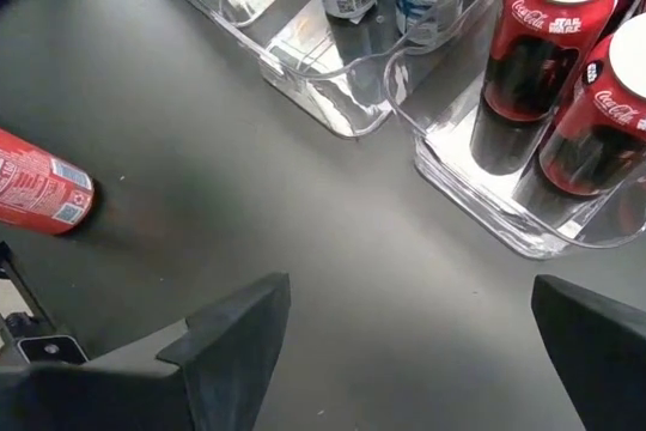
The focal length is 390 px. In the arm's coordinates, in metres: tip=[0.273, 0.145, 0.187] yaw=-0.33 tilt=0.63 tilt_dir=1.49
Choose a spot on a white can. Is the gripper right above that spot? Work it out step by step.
White can: at (434, 24)
Going straight down, the gripper lands at: (435, 304)
Offset right in the image ≈ 0.010 m
Offset up in the image ≈ 0.230 m
Image right, in the arm's axes = (cos(yaw), sin(yaw)) = (cos(-0.33), sin(-0.33)) = (0.946, -0.324)
Image up, in the arm's axes = (-sin(yaw), cos(yaw)) = (0.324, 0.946)
Move = offset right × image right + offset up × image up = 0.010 × (0.946, -0.324) + 0.230 × (0.324, 0.946) = (0.084, 0.214) m
New position = tip + move = (0.273, 0.145) + (0.084, 0.214) = (0.357, 0.359) m
Distance to move = √(0.084² + 0.214²) = 0.230 m
Lined up (within 0.02 m)? 0.230 ≥ 0.02, so no
